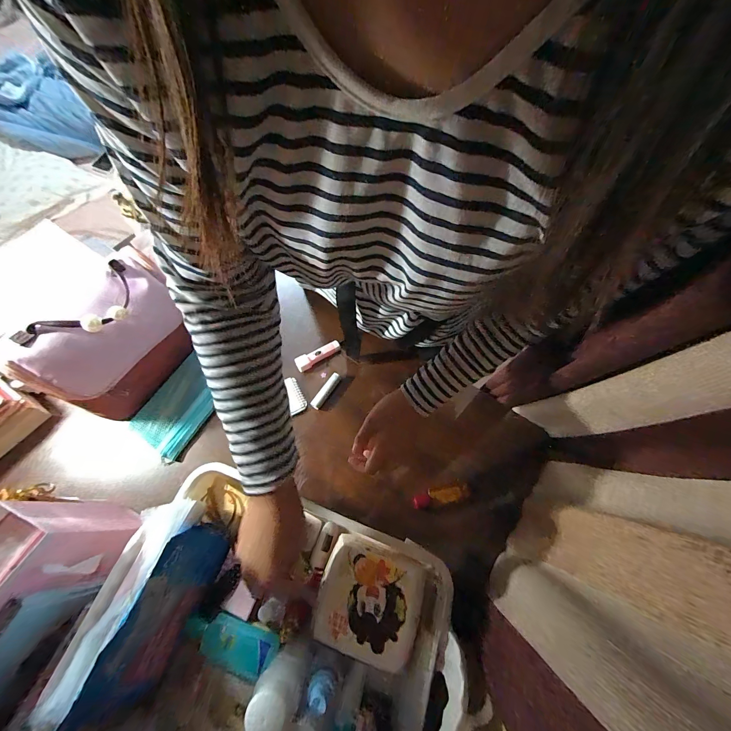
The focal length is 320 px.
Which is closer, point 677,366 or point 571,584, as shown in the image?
point 677,366

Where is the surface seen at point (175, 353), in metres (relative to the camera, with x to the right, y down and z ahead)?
(-0.340, -0.022, 0.574)

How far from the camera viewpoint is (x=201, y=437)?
1.862 feet

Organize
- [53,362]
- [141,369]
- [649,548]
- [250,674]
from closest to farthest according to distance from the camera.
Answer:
[649,548], [250,674], [53,362], [141,369]

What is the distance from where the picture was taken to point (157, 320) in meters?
0.522

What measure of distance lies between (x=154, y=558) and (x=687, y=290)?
1.770 ft

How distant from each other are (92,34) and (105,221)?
1.413 meters

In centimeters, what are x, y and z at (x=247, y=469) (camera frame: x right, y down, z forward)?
(-12.6, 11.2, 34.5)

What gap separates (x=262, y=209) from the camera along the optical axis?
0.772 ft

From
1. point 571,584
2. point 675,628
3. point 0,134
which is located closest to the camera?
point 675,628

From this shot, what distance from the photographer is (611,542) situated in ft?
1.025

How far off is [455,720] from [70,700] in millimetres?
357

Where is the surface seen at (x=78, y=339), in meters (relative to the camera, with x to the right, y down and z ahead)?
(-0.399, -0.036, 0.447)

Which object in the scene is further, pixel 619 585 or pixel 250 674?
pixel 250 674

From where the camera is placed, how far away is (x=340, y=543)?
433mm

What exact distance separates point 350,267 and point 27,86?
6.133 feet

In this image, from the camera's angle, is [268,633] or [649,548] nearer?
[649,548]

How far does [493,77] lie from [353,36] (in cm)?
6.7

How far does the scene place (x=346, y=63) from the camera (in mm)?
154

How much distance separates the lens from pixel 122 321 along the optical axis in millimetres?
477

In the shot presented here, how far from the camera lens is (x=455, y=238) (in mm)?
211

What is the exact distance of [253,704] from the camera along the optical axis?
0.910 feet

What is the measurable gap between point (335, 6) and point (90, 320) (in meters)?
0.491
